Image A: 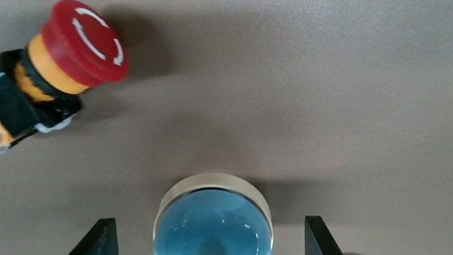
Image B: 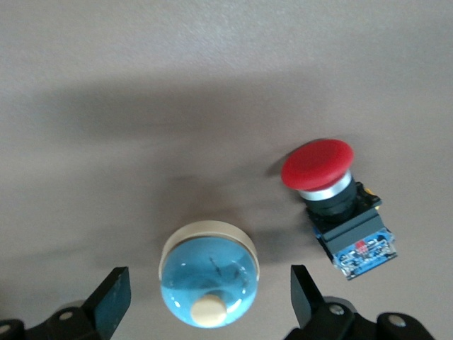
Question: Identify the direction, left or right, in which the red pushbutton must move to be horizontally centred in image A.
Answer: right

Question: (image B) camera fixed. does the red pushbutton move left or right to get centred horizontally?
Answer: left

